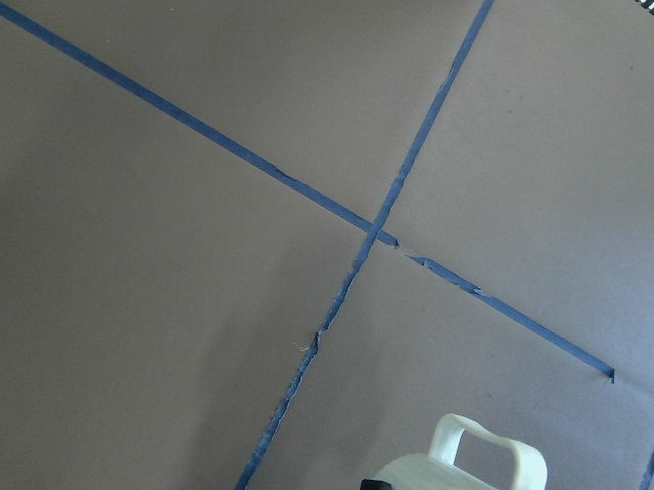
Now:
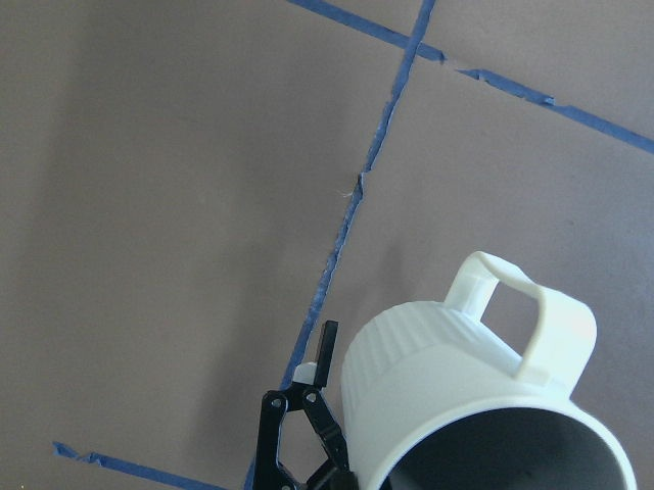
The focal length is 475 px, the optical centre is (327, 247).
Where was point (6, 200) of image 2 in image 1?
out of view
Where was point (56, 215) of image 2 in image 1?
[23, 337]
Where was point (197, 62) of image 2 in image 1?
[191, 217]
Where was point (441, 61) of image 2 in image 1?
[395, 247]
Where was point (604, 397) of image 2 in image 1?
out of view
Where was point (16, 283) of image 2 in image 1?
out of view
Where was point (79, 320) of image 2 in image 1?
[19, 445]
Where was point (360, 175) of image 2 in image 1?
[317, 332]
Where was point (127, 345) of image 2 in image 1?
[63, 476]
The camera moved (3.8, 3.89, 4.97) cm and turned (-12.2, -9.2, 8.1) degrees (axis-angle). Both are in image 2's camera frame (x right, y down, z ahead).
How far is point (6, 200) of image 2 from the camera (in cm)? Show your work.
In image 1: out of view, so can't triangulate
Estimated depth ≈ 35.7 cm
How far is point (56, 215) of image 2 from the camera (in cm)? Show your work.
In image 1: (23, 337)
Lens distortion: small
With the camera's turn undone = (23, 337) rotated by (12.2, 9.2, -8.1) degrees = (134, 264)
Parallax in x = 134 − 56 = 78 px
Pixels from centre = 134 − 327 = -193 px
Depth = (focal length × move right − pixels from centre × move ahead) / parallax = (475 × 3.8 − (-193) × 4.97) / 78 = (1805 − (-959.21)) / 78 = 2764.21 / 78 = 35.4 cm
